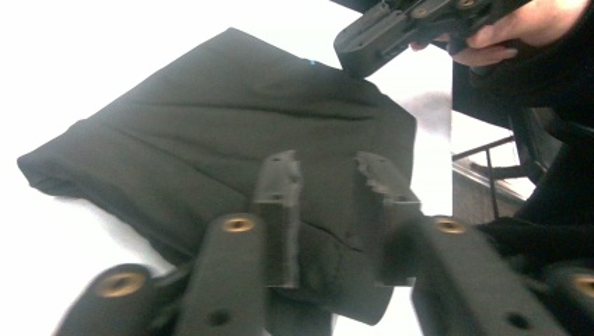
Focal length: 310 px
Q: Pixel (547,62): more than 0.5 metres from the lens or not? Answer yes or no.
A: no
